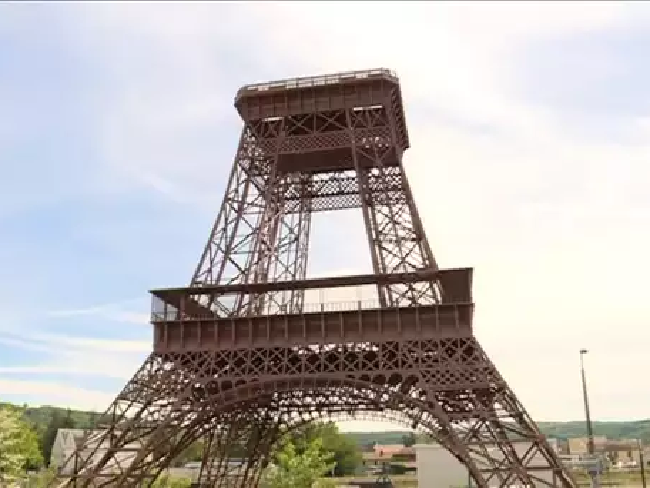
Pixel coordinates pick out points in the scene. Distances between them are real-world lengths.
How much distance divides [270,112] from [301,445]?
38044 mm

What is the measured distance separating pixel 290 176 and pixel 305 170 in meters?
0.97

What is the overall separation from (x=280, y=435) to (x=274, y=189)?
14289mm

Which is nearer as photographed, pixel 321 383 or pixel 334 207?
pixel 321 383

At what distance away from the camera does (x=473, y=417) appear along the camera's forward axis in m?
23.5

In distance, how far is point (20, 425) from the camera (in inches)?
1819

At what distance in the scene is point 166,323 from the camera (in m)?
27.7

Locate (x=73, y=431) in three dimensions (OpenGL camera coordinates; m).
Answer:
(-30.77, -22.91, -78.09)

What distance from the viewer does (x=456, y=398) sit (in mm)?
24980

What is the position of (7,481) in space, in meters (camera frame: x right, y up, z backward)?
(-17.07, -12.77, -34.29)

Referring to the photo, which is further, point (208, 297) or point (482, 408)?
point (208, 297)

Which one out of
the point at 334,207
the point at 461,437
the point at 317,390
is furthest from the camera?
the point at 334,207

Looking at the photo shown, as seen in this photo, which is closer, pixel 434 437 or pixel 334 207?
pixel 434 437

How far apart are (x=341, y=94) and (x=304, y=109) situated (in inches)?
78.2

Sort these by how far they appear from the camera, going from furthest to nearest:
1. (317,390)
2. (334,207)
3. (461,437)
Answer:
(334,207)
(317,390)
(461,437)

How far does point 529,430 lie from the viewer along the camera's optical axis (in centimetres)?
2322

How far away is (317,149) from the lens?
31889 millimetres

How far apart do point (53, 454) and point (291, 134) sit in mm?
55255

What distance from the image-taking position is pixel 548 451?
75.3 feet

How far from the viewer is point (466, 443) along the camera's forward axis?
22916 millimetres

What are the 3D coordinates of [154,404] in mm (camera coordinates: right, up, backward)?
(-6847, -6438, -25729)

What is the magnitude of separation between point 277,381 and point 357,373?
326 cm

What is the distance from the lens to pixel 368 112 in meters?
32.3
